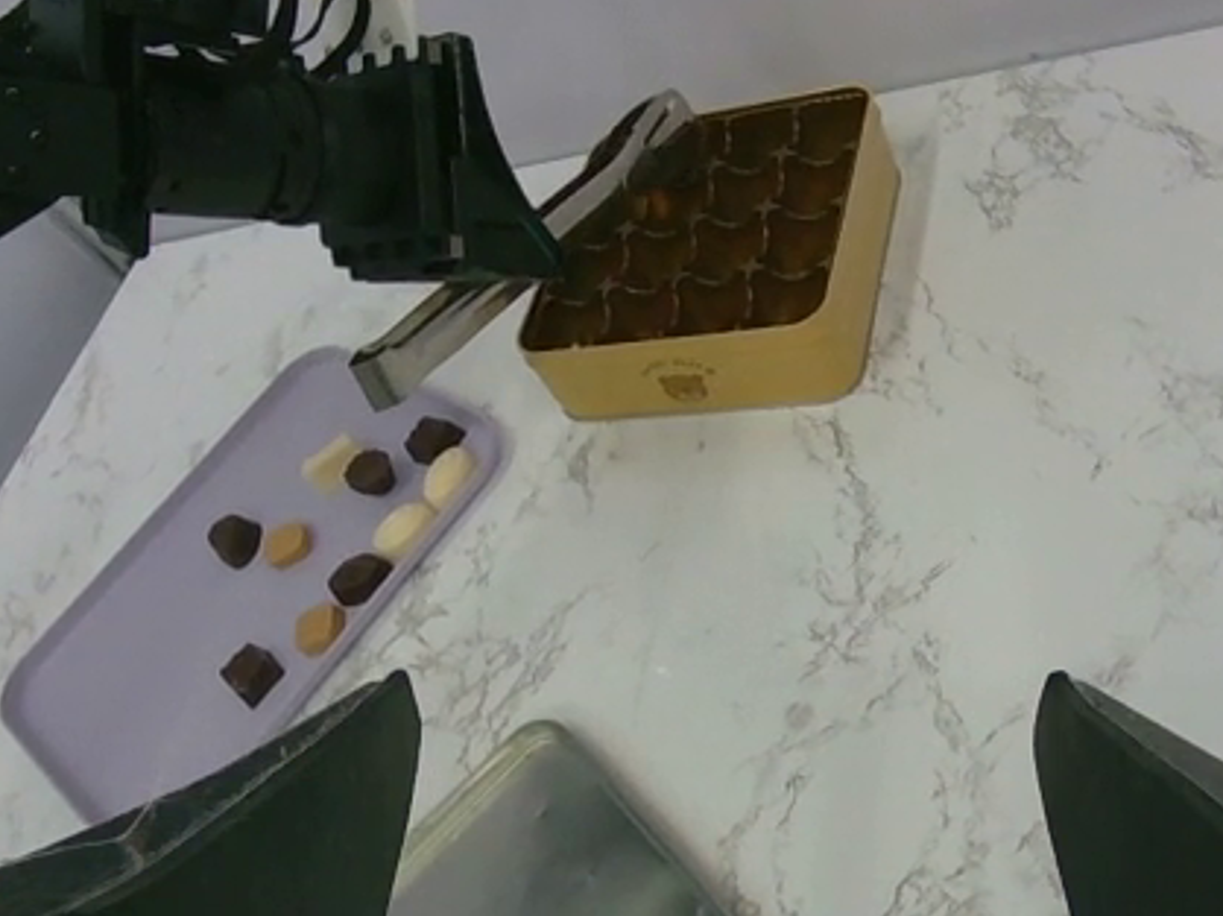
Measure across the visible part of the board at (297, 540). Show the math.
Actual size ≈ 31.3 cm
Edge pixels: (65, 798), (433, 389)
Size in pixels = sqrt((433 - 65)^2 + (798 - 389)^2) = 550 px
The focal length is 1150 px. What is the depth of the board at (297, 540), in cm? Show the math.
Depth = focal length * actual size / size in pixels = 1150 * 31.3 / 550 = 65.4 cm
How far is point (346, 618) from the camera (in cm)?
63.0
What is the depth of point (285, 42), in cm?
42.1
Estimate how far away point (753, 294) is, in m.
0.582
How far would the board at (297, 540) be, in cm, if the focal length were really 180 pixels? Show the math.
Depth = focal length * actual size / size in pixels = 180 * 31.3 / 550 = 10.2 cm
